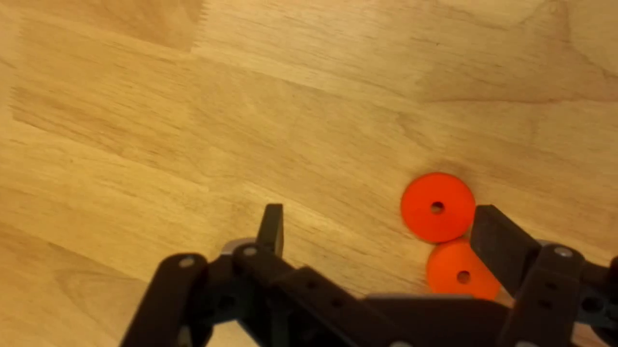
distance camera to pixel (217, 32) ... 21.0 centimetres
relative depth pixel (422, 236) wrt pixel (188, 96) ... -3.1 centimetres
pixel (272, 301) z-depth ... 9.5 centimetres
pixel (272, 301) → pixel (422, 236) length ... 11.5 centimetres
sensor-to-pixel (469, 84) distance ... 18.4 centimetres
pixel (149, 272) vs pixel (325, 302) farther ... pixel (149, 272)
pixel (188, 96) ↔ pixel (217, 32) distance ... 4.2 centimetres
